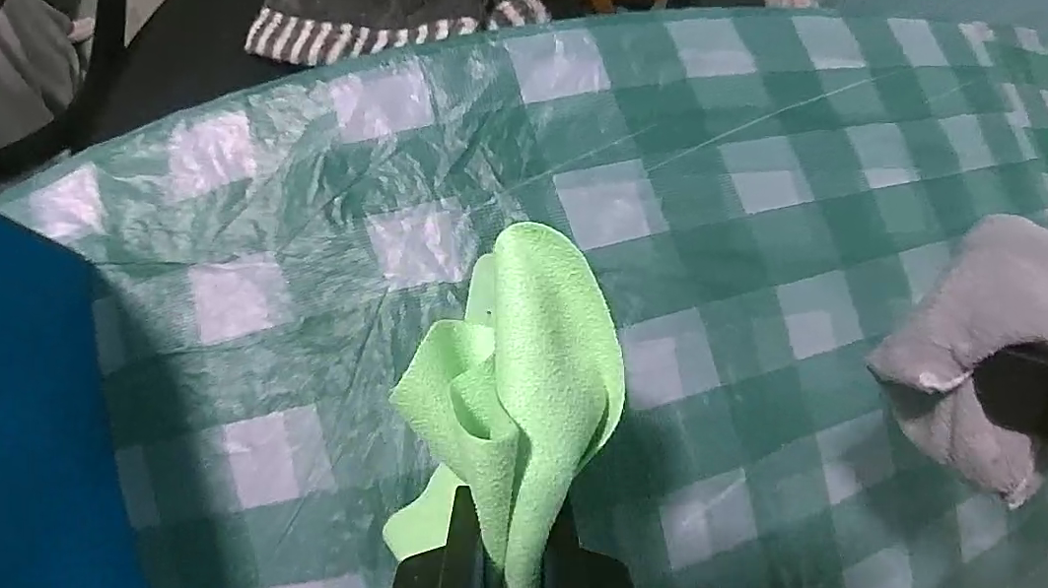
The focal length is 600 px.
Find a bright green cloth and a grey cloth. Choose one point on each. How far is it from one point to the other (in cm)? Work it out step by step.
Bright green cloth: at (511, 392), depth ≈ 10.5 cm
Grey cloth: at (1014, 282), depth ≈ 9.3 cm
Offset in the image plane ≈ 10.8 cm
Depth offset = 10.5 − 9.3 = 1.2 cm
Total distance = √(offset in the image plane² + depth offset²) = √(10.8² + 1.2²) = 10.9 cm
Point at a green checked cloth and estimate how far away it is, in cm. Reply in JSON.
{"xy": [763, 179], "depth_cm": 21.5}
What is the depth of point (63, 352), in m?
0.17
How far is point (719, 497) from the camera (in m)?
0.20
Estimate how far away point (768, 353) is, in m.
0.21
